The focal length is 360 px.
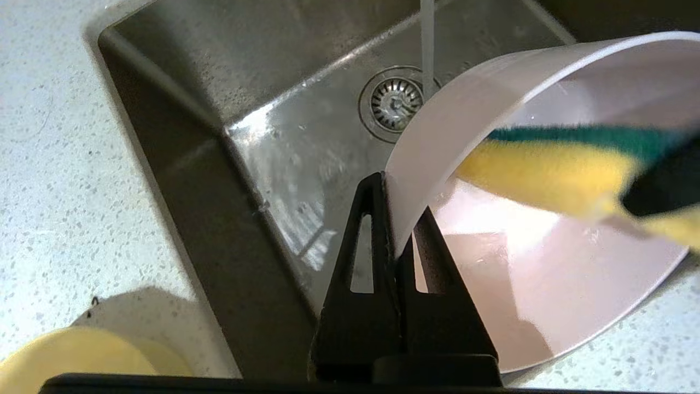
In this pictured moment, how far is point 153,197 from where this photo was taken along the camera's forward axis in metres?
0.256

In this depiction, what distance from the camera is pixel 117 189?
25.9 cm

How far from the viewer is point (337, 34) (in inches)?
18.85

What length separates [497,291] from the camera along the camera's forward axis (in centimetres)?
18.0

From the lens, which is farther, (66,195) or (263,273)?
(263,273)

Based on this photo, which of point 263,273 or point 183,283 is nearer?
point 183,283

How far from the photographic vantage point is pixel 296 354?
13.18 inches

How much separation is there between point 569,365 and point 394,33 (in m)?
0.472

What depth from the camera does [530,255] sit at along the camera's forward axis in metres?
0.181

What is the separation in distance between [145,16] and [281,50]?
0.523 ft

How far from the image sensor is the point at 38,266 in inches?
9.81

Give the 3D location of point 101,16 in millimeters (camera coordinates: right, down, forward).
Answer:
(-224, -167, 316)

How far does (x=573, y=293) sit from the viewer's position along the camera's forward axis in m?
0.167

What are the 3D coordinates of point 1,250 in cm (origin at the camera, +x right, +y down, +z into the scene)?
(-25.4, 3.5, 25.7)

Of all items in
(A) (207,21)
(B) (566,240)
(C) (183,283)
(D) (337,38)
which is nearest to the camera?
(B) (566,240)

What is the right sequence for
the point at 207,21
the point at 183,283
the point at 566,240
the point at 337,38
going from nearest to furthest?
the point at 566,240 < the point at 183,283 < the point at 207,21 < the point at 337,38

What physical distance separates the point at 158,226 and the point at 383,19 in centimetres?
41.4

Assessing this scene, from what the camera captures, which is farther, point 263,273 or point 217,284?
point 263,273

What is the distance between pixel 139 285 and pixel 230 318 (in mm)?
65

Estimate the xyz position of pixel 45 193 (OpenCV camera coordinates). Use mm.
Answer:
(-231, -7, 266)

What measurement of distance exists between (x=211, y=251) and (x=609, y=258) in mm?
267

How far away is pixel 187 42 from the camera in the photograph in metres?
0.378

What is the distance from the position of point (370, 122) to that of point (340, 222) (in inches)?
5.84
